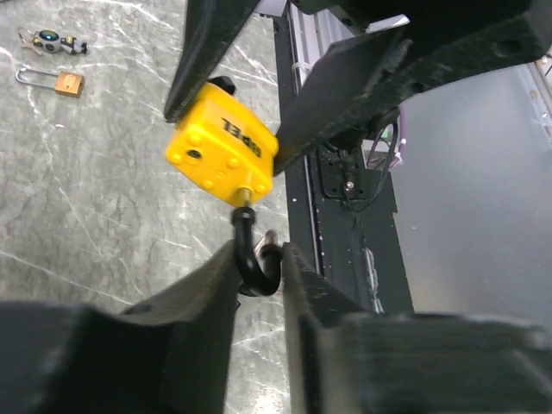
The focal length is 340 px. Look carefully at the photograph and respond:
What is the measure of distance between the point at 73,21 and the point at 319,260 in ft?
1.534

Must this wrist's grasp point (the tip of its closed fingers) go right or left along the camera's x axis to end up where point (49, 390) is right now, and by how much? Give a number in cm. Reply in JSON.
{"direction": "left", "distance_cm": 1.6}

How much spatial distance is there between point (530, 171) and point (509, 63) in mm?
613

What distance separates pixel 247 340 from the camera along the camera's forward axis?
1.186 feet

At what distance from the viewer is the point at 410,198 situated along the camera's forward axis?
49.2 centimetres

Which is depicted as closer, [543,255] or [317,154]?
[317,154]

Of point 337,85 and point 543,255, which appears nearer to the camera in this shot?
point 337,85

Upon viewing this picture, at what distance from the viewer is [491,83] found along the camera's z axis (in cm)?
66.6

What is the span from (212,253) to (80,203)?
6.13 inches

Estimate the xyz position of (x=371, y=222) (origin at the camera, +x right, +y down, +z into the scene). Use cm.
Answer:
(13.1, 1.8, 45.8)

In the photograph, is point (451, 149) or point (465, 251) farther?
point (451, 149)

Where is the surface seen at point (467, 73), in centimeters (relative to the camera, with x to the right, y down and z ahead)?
(6.8, -4.8, 11.8)

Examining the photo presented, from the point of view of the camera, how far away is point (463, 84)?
2.092ft

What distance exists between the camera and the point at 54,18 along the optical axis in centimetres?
45.7

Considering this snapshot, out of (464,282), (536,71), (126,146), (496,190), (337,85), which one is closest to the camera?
(337,85)

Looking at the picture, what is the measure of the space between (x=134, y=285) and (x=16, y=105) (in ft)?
0.856

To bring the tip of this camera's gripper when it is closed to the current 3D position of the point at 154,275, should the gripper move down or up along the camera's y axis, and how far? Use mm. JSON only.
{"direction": "down", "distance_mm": 54}

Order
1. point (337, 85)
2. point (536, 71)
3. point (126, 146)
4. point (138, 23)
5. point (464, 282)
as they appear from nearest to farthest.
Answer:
point (337, 85), point (126, 146), point (464, 282), point (138, 23), point (536, 71)

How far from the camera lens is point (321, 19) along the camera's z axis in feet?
1.975

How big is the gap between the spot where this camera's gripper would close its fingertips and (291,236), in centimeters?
27.8

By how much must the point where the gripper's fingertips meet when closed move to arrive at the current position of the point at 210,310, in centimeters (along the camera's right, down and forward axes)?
(-1.1, 0.8, -6.2)

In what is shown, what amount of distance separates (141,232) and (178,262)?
5.4 centimetres

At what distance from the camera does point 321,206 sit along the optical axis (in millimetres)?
449

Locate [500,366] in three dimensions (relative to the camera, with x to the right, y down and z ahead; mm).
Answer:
(21, 15, 31)

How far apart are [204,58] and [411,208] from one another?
43.1cm

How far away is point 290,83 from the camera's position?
530 millimetres

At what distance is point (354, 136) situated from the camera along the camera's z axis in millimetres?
448
